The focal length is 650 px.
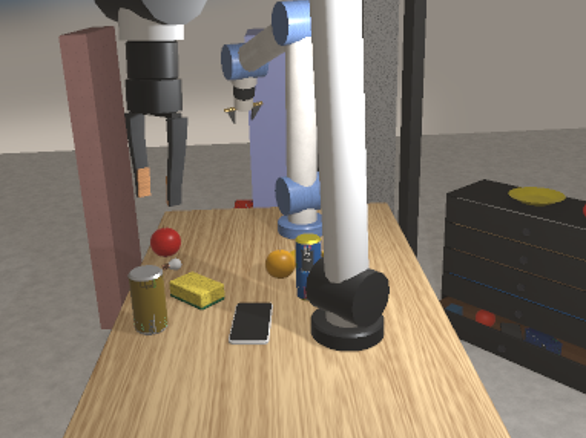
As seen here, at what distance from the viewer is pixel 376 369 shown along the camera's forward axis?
3.677 feet

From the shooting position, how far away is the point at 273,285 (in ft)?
4.703

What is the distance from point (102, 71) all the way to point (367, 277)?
1.804 meters

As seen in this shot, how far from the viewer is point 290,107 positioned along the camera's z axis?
1583mm

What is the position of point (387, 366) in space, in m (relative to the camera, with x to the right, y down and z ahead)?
(0.159, 0.252, 1.129)

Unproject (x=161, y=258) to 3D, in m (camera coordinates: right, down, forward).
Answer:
(-0.326, 0.096, 1.591)

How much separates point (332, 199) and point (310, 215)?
585 mm

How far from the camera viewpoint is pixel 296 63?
5.030 feet

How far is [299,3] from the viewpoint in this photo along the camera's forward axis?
4.887 ft

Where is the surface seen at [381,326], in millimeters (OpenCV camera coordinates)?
(157, 195, 1193)

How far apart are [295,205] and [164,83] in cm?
87.6

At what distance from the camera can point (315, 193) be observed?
1.659 metres

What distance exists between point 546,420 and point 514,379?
0.768ft

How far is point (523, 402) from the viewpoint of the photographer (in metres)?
2.267

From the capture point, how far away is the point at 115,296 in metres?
2.714

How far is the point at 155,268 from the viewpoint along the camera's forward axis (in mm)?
1236
